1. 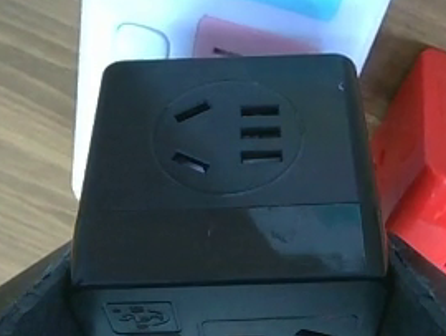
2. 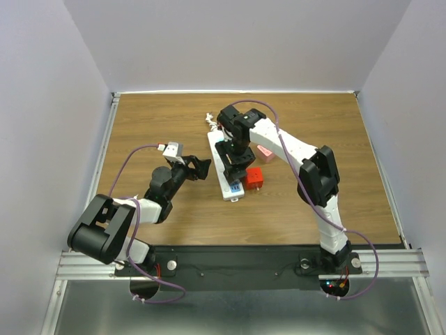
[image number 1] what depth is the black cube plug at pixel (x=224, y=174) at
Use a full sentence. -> The black cube plug at pixel (x=224, y=174) appears at a camera distance of 12.9 centimeters.
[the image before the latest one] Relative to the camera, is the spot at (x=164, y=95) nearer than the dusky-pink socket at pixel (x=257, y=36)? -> yes
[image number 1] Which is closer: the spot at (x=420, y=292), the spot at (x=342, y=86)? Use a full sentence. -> In the comparison between the spot at (x=420, y=292) and the spot at (x=342, y=86), the closer to the camera is the spot at (x=420, y=292).
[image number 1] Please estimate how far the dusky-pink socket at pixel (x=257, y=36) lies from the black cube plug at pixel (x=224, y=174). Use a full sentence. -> Going straight from the dusky-pink socket at pixel (x=257, y=36) to the black cube plug at pixel (x=224, y=174) covers 5.8 centimeters.
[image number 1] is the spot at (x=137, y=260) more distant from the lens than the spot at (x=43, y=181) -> no
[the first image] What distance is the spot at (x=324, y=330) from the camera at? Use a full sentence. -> By my estimate, the spot at (x=324, y=330) is 13.0 centimeters from the camera.
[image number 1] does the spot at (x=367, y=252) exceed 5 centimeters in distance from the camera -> yes
